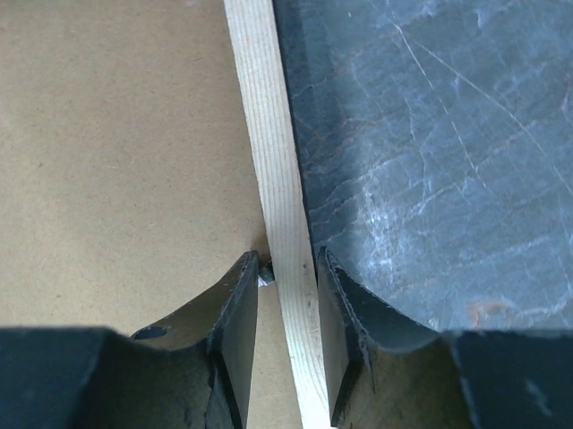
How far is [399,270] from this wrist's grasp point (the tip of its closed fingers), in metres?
0.049

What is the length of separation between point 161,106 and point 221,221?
0.050 m

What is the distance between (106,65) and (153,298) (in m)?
0.098

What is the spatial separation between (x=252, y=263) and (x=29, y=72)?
11.6 centimetres

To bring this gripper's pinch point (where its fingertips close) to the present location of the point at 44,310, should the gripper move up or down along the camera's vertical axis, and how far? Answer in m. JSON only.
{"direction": "down", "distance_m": 0.027}

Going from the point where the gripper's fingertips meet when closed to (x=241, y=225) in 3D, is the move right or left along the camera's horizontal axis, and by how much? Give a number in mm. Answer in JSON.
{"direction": "left", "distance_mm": 19}

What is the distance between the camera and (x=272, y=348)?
0.574 feet

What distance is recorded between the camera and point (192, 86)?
14.7cm

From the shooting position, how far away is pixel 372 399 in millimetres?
56

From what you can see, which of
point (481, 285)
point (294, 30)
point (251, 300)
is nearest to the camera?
point (251, 300)

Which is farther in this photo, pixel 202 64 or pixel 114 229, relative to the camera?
pixel 114 229

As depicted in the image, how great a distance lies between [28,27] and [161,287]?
0.114m

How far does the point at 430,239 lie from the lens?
0.157 meters

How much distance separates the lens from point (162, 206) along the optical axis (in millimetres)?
161

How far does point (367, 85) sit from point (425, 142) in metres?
0.031

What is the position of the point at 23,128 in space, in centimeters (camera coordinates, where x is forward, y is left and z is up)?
(15.6, 10.6, 3.5)

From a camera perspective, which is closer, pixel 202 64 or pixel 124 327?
pixel 202 64

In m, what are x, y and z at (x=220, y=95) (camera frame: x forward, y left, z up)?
(0.147, 0.025, 0.045)

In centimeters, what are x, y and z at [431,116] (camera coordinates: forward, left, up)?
(14.4, -5.5, 3.7)

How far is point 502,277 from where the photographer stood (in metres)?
0.159

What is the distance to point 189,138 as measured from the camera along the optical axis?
0.152m

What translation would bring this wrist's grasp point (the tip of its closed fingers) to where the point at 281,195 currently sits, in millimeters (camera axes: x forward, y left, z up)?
(5, 2, 25)

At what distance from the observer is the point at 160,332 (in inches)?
2.87

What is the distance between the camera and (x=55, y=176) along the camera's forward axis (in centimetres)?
16.1

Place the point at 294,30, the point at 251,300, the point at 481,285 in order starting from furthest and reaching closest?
the point at 481,285 → the point at 294,30 → the point at 251,300

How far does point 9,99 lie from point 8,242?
0.203 ft

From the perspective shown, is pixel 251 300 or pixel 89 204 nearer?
pixel 251 300
